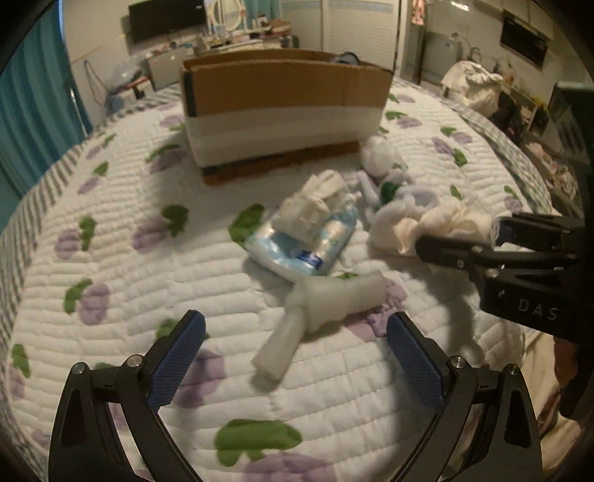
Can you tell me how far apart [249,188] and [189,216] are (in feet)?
0.21

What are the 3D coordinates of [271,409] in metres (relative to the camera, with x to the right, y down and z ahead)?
(-0.011, 0.080, 0.094)

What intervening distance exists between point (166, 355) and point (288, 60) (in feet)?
0.67

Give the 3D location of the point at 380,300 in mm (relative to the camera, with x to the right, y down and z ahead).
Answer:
(51, 31, 127)

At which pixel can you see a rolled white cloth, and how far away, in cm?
(316, 208), 13.3 cm

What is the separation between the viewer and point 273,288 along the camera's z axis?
0.492ft

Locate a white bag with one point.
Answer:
(475, 85)

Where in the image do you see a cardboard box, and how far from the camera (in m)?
(286, 107), 0.166 m

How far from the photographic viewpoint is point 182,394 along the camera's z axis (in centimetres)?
10.6

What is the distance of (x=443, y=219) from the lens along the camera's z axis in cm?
12.5

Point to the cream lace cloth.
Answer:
(453, 222)

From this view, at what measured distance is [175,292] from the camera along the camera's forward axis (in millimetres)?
148

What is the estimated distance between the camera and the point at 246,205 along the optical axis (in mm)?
193

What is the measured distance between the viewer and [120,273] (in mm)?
171

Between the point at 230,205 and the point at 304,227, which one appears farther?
the point at 230,205

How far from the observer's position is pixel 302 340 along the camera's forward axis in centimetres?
11.9

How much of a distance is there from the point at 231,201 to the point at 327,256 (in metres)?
0.11

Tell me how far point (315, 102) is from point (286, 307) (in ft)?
0.56

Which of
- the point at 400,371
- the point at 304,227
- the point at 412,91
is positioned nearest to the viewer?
the point at 400,371

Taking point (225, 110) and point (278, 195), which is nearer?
point (225, 110)

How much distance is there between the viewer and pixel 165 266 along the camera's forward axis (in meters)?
0.16

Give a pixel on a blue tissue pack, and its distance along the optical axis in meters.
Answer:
(301, 240), 0.142 meters
